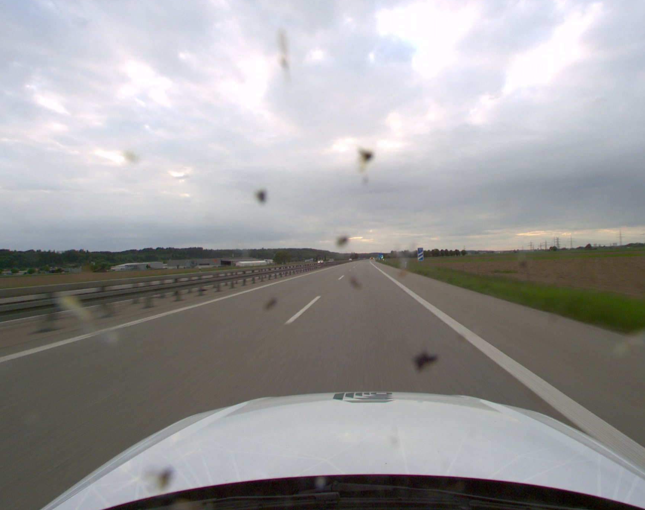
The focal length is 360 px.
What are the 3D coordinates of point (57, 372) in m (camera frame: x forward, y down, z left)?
(5.41, 1.61, 3.64)

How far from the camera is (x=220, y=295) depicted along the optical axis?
1645 cm

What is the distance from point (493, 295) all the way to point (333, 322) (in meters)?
8.08

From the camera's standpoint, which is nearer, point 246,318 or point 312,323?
point 312,323

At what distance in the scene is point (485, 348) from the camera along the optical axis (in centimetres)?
572

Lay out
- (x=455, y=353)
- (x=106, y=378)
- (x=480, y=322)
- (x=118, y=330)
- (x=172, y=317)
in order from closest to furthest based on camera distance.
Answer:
(x=106, y=378) → (x=455, y=353) → (x=480, y=322) → (x=118, y=330) → (x=172, y=317)

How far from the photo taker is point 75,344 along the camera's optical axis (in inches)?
287

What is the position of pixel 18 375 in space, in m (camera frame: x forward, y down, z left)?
(5.40, 1.63, 4.12)

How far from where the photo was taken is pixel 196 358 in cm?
590

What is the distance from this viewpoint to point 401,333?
23.4 ft

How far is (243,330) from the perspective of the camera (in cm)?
814

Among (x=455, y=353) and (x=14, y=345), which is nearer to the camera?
(x=455, y=353)

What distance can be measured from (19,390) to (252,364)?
8.91 feet

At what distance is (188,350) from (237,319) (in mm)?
3237

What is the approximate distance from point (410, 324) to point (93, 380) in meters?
5.85

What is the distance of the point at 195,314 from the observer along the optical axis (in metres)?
10.8

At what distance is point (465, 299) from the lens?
12.7m

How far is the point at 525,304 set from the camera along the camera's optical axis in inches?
423

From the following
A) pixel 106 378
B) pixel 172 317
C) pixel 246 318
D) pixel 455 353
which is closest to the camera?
pixel 106 378

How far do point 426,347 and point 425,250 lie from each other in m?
38.0

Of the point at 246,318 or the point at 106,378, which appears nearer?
the point at 106,378

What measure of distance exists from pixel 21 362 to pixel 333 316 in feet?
19.9

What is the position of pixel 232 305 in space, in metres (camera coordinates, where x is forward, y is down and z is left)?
(12.91, 1.71, 3.05)
